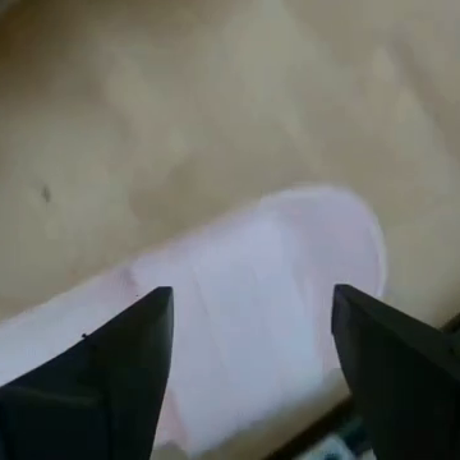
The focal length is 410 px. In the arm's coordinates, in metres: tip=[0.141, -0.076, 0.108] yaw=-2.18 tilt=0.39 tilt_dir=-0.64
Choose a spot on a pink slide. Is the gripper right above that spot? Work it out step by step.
Pink slide: pixel (253, 270)
Spot straight below the gripper: (227, 271)
Offset right in the image ≈ 0.013 m
Offset up in the image ≈ 0.001 m
Image right, in the arm's axes = (cos(yaw), sin(yaw)) = (cos(-2.18), sin(-2.18)) = (-0.572, -0.820)
Image up, in the arm's axes = (-sin(yaw), cos(yaw)) = (0.820, -0.572)
Move = offset right × image right + offset up × image up = 0.013 × (-0.572, -0.820) + 0.001 × (0.820, -0.572) = (-0.007, -0.011) m
New position = tip + move = (0.141, -0.076) + (-0.007, -0.011) = (0.134, -0.087) m
Distance to move = √((-0.007)² + (-0.011)²) = 0.013 m
Lined up (within 0.02 m)? 0.013 < 0.02, so yes
